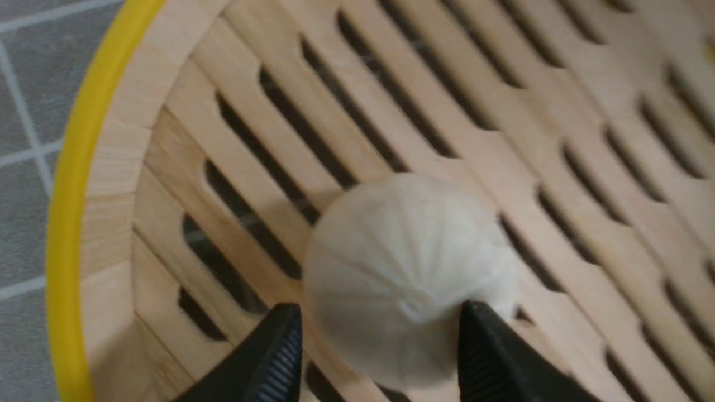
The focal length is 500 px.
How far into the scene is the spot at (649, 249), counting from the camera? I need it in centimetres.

16.0

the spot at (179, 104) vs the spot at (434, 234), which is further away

spot at (179, 104)

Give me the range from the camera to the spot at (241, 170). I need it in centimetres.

14.6

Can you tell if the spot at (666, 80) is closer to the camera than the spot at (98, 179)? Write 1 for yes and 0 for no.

0

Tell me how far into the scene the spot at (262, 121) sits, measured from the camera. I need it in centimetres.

14.8

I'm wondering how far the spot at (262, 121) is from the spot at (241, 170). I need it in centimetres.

1.6

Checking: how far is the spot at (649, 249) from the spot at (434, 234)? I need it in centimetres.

8.4

